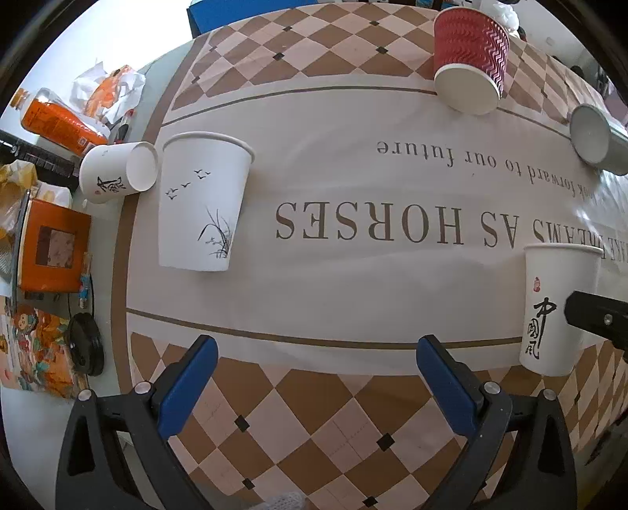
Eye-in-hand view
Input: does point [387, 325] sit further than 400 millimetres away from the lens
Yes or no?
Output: no
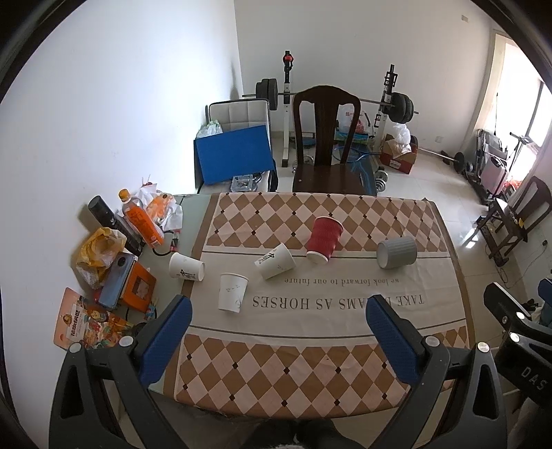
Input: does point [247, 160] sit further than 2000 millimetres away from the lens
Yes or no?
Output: no
